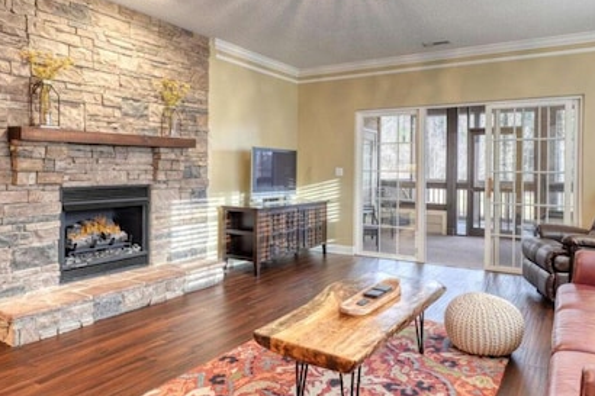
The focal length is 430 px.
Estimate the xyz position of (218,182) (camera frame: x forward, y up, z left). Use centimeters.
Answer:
(523, 20, 93)

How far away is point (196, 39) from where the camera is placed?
4807mm

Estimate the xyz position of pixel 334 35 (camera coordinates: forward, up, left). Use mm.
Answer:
(4671, 1825, -425)

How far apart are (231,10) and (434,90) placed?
2.77 metres

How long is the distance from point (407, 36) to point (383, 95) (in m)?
1.17

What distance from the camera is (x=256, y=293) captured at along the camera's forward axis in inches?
169

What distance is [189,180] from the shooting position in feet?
15.9

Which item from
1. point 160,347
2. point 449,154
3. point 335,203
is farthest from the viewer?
point 449,154

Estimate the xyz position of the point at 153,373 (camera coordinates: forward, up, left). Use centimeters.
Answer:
(271, -105, 85)

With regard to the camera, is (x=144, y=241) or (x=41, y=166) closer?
(x=41, y=166)

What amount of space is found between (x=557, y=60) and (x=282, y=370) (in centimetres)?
441

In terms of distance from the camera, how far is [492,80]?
494 centimetres

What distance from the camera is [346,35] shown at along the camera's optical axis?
4653 mm

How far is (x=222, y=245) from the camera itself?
17.3ft

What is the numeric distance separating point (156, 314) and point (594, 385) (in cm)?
333

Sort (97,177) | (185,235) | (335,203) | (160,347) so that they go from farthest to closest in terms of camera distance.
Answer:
1. (335,203)
2. (185,235)
3. (97,177)
4. (160,347)

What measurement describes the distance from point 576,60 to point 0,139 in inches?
217

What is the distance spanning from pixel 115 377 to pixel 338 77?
15.5 feet

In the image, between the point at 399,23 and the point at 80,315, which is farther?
the point at 399,23

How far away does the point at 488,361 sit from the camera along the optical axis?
8.85 feet

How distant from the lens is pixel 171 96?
444 centimetres

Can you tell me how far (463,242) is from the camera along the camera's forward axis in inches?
285

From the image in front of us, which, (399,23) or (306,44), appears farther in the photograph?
(306,44)
